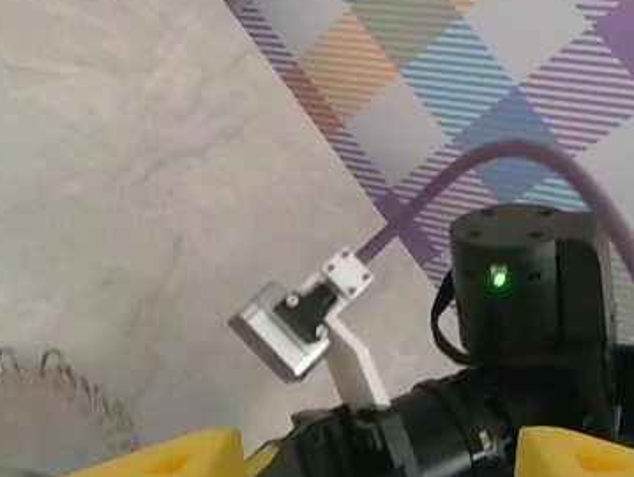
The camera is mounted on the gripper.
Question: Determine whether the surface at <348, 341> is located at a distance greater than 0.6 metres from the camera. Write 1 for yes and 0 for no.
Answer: 0

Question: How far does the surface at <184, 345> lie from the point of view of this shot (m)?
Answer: 0.443 metres

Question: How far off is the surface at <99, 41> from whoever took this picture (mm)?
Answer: 544 millimetres

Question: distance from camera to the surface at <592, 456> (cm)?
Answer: 7.9 centimetres

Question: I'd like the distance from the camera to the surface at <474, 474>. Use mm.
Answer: 299 millimetres

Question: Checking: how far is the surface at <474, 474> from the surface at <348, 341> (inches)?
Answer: 3.1 inches

